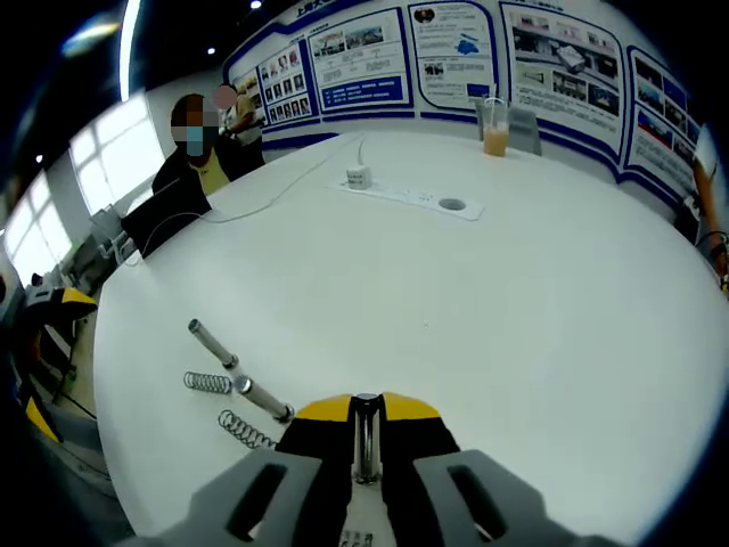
### What distance separates the point at (312, 170) from the camera?
Approximately 54 centimeters.

### please estimate depth for the point at (488, 407)
13 centimeters.

### Hey, which is nearer the camera, the point at (510, 350) or the point at (379, 276)?
Closer: the point at (510, 350)

### Who is nearer to the camera, the point at (194, 260) or the point at (300, 174)?
I'd say the point at (194, 260).

### how far the point at (379, 276) from the point at (363, 321)
~6 centimeters

### If you stretched a string from the point at (300, 174) straight to the point at (488, 407), how long would it be?
About 59 centimeters, straight-line.

